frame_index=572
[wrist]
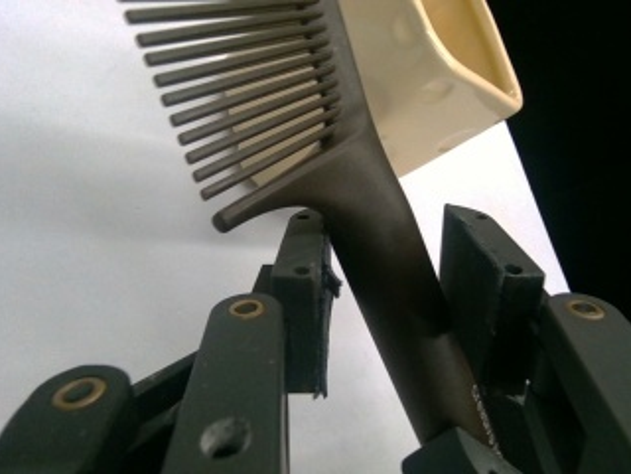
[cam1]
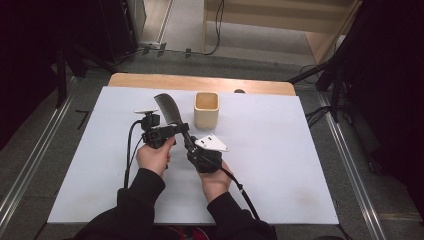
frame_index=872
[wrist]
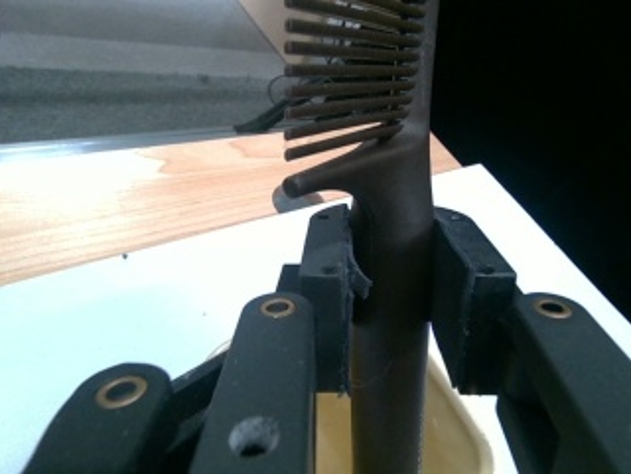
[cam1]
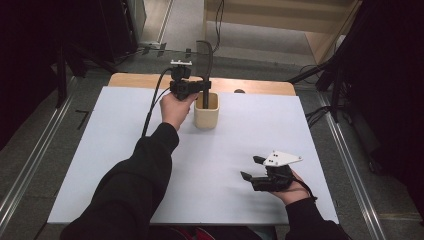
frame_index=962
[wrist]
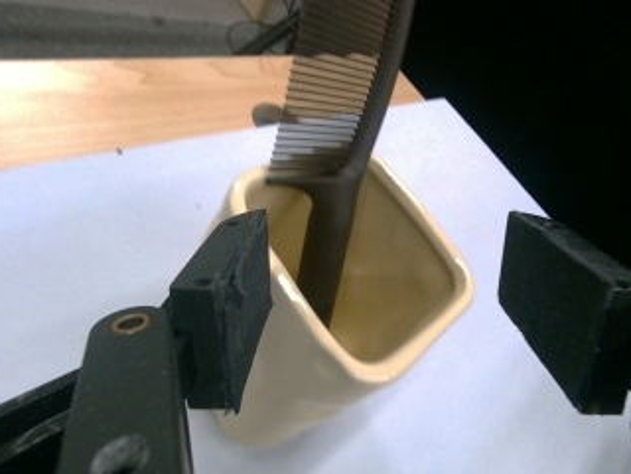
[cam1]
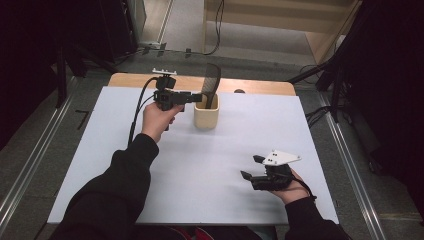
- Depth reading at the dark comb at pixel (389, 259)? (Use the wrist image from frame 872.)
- 9.3 cm
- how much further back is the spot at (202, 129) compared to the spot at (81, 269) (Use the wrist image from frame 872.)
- 111.9 cm
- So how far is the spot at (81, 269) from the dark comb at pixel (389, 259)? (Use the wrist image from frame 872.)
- 20.3 cm
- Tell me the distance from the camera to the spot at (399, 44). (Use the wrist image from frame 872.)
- 8.5 cm
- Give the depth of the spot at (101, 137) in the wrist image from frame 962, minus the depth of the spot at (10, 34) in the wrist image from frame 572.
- 13.1 cm
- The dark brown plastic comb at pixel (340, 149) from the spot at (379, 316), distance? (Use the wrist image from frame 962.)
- 8.5 cm
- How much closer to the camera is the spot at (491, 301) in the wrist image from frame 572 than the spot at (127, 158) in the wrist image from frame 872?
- 24.4 cm
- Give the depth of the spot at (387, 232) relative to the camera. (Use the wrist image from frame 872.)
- 9.2 cm
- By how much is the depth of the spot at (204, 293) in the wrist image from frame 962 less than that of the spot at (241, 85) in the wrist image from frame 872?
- 150.5 cm
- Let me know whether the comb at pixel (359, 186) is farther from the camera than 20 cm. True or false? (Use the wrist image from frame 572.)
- false
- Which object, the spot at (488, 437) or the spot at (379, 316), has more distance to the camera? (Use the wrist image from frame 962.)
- the spot at (488, 437)
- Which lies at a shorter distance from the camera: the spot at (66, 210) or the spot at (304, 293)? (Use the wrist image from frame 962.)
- the spot at (304, 293)
